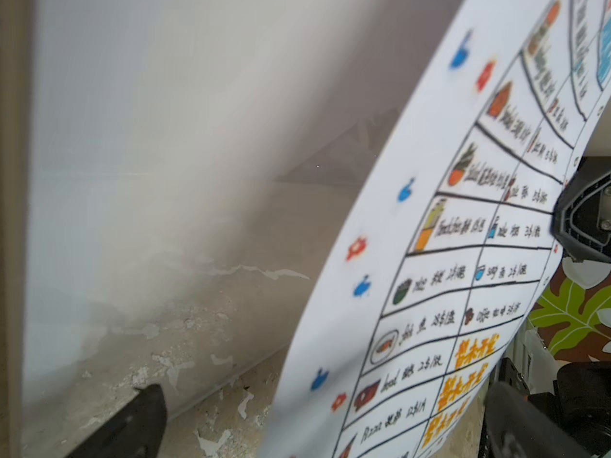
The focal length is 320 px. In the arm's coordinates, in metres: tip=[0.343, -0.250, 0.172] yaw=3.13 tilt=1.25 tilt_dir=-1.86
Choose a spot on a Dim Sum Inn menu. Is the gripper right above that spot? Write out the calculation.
Dim Sum Inn menu: at (445, 259)
Where the gripper would land: (332, 402)
Gap right in the image ≈ 0.017 m
Gap up in the image ≈ 0.035 m
Image right, in the arm's axes = (cos(yaw), sin(yaw)) = (cos(3.13), sin(3.13)) = (-1.000, 0.012)
Image up, in the arm's axes = (-sin(yaw), cos(yaw)) = (-0.012, -1.000)
Move = gap right × image right + gap up × image up = 0.017 × (-1.000, 0.012) + 0.035 × (-0.012, -1.000) = (-0.017, -0.035) m
Target = tip + move = (0.343, -0.250) + (-0.017, -0.035) = (0.326, -0.285) m
Length of the move = √((-0.017)² + (-0.035)²) = 0.039 m
Lined up (within 0.02 m)? 0.039 ≥ 0.02, so no
